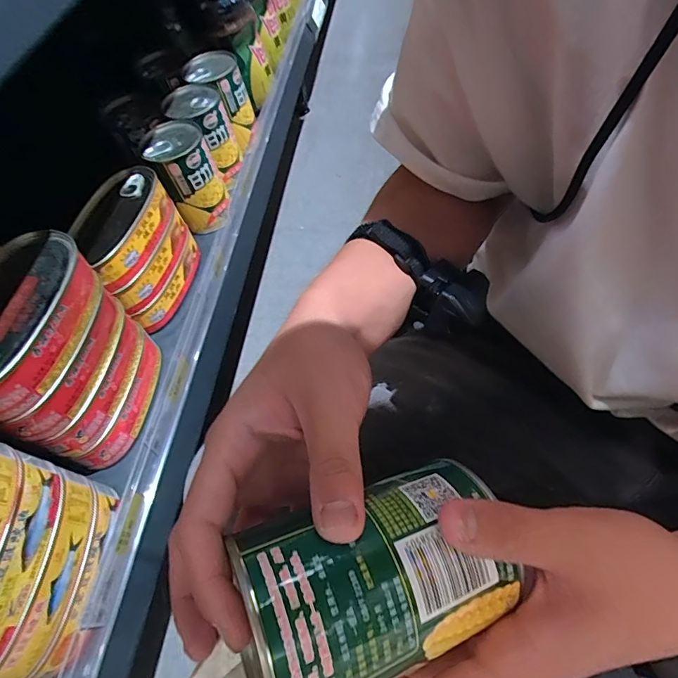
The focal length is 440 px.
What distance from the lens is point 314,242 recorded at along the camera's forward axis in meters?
0.807

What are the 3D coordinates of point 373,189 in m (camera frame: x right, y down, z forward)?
(0.072, -0.308, 0.898)

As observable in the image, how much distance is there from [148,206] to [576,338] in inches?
15.70

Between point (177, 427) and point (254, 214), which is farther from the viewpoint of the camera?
point (254, 214)

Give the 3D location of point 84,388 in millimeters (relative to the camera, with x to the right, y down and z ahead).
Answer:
(-204, 40, 348)

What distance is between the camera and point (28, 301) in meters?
0.314

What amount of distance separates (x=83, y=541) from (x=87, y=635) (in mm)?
71

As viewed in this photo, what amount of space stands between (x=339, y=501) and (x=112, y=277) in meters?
0.348

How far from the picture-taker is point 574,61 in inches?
7.42

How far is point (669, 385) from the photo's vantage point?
0.259 metres

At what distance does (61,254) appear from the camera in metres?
0.334

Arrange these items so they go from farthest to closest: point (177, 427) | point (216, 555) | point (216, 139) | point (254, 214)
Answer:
point (254, 214) > point (216, 139) > point (177, 427) > point (216, 555)

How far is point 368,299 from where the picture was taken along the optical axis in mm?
266

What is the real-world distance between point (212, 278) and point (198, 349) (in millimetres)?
86

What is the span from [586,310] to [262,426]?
197 mm

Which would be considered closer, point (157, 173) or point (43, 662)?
point (43, 662)

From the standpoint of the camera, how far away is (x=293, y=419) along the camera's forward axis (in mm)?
202

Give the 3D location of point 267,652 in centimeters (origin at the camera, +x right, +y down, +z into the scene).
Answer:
(-2.5, 11.0, 15.3)

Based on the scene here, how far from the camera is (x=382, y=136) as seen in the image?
0.317m

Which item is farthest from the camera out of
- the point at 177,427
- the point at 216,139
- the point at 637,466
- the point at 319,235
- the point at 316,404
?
the point at 319,235

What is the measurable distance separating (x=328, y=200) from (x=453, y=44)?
2.165 ft

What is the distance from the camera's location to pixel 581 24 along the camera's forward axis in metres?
0.176

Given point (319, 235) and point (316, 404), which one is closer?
point (316, 404)
